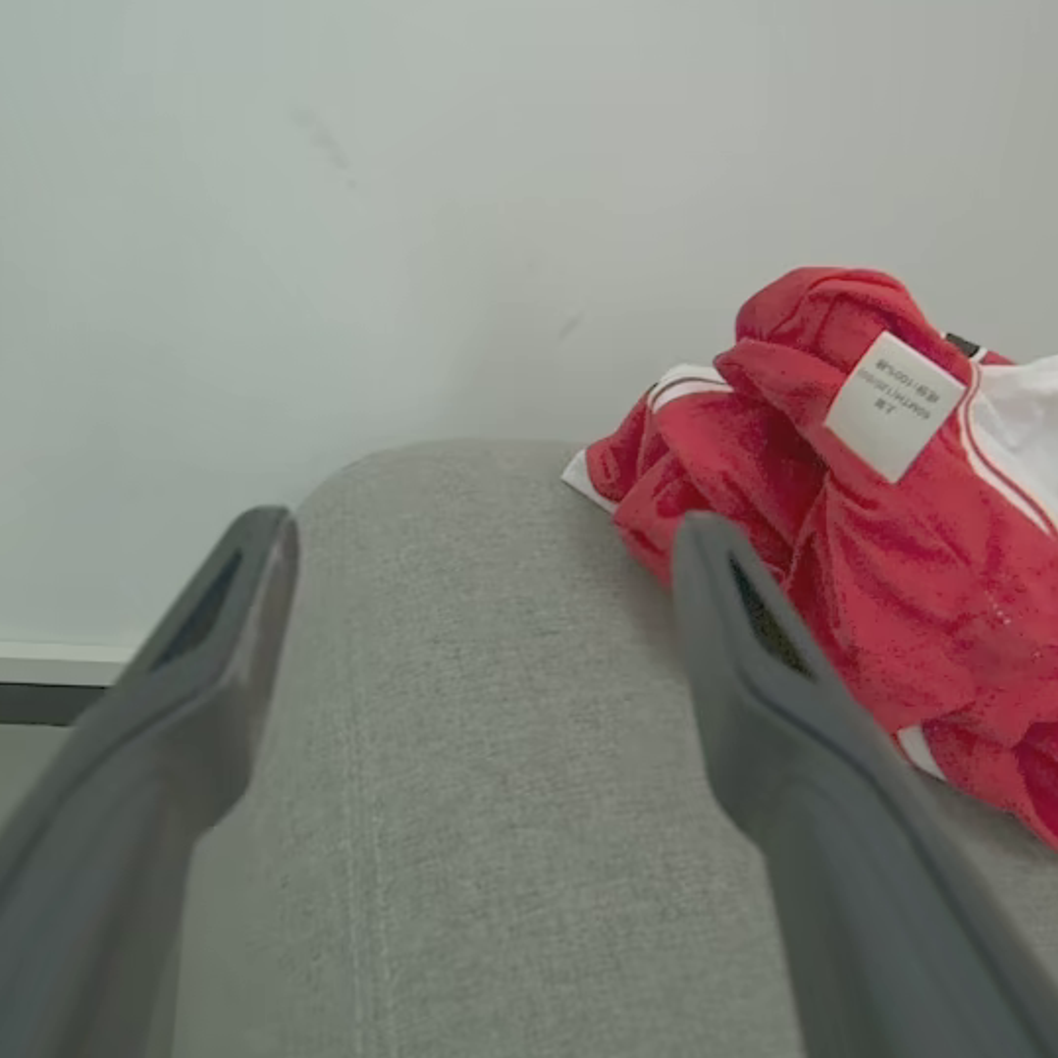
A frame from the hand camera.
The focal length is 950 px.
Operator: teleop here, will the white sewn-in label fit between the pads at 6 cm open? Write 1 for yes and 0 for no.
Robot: 1
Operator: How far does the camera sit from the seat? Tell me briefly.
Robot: About 25.2 cm from the camera.
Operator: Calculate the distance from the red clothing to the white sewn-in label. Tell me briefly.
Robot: roughly 5.6 cm
